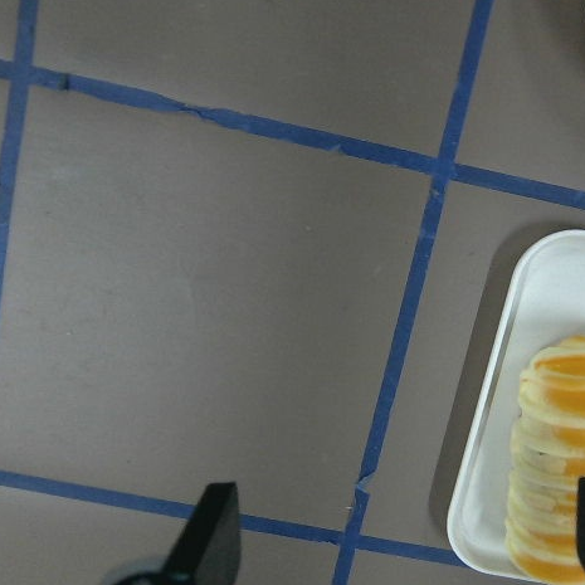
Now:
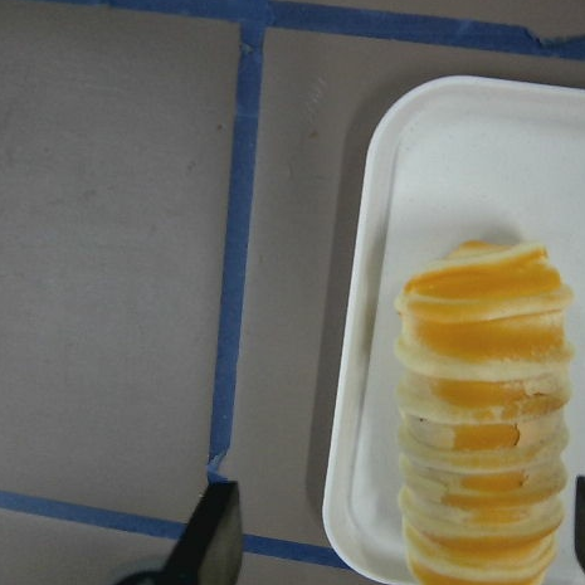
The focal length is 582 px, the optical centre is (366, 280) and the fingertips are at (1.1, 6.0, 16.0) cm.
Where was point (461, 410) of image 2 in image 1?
[573, 448]
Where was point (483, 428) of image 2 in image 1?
out of view
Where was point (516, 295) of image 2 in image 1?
out of view
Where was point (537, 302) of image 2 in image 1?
out of view
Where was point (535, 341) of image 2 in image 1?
out of view
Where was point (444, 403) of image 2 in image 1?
[563, 443]
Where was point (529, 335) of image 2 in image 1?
out of view
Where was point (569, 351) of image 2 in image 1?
out of view
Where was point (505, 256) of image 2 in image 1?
out of view
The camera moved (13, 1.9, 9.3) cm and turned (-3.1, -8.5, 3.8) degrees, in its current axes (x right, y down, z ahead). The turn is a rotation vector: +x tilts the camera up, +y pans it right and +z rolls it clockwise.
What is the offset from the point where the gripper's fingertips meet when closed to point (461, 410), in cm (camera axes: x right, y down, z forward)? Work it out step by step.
Match in image 1: (573, 448)
Lens distortion: small
With the camera's turn undone = (573, 448) rotated by (3.1, 8.5, -3.8) degrees = (683, 407)
Shift in x = 683 - 461 = 222 px
Pixels from centre = 683 - 366 = 317 px
Depth = (focal length * move right - pixels from centre * move ahead) / shift = (582 * 13 - 317 * 9.3) / 222 = (7566 - 2948.1) / 222 = 4617.9 / 222 = 20.8 cm
Right of the camera = (x - centre x) * depth / focal length = (461 - 366) * 20.8 / 582 = 3.4 cm
Down from the camera = (y - centre y) * depth / focal length = (410 - 280) * 20.8 / 582 = 4.6 cm
Offset = (right, down, depth) - fingertips = (3.4, 4.6, 20.8) - (1.1, 6.0, 16.0) = (2.3, -1.4, 4.8) cm
Would the fingertips close on that exact spot? no
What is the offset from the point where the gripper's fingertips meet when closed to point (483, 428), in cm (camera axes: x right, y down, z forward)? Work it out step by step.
Match in image 1: out of view, so can't triangulate
Depth: about 21.1 cm
Right of the camera = (x - centre x) * depth / focal length = (483 - 366) * 21.1 / 582 = 4.2 cm
Down from the camera = (y - centre y) * depth / focal length = (428 - 280) * 21.1 / 582 = 5.4 cm
Offset = (right, down, depth) - fingertips = (4.2, 5.4, 21.1) - (1.1, 6.0, 16.0) = (3.1, -0.6, 5.1) cm
Would the fingertips close on that exact spot? no
